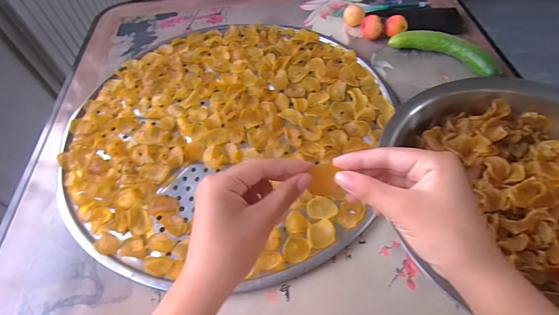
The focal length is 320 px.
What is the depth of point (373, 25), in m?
0.58
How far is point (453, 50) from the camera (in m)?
0.54
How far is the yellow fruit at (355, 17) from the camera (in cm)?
63.4
